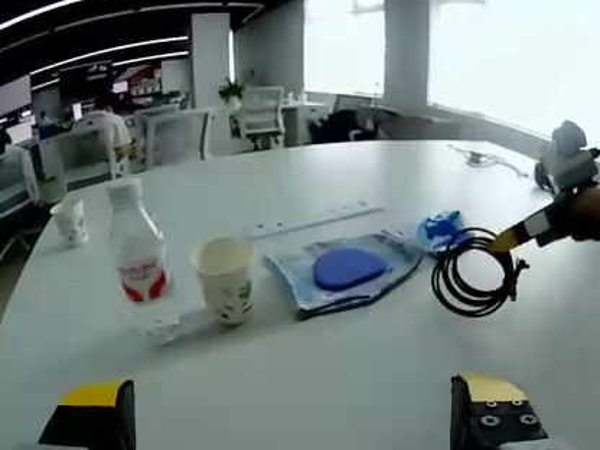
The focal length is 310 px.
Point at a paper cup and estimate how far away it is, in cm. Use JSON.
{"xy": [225, 280], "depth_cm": 29.3}
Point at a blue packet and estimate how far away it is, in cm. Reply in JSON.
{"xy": [442, 230], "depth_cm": 47.9}
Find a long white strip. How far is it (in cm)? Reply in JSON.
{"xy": [319, 218], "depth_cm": 56.7}
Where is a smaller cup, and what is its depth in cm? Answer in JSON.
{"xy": [71, 218], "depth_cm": 47.4}
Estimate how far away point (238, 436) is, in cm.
22.0
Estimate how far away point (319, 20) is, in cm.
337.4
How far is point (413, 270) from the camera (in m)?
0.416
